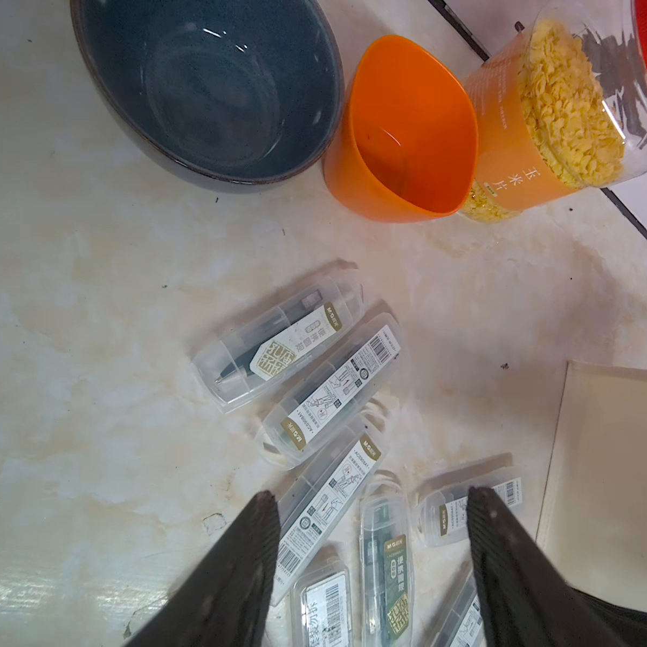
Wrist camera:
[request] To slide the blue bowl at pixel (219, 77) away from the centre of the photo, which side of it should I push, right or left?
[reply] Right
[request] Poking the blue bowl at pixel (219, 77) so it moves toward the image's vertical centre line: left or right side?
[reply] Left
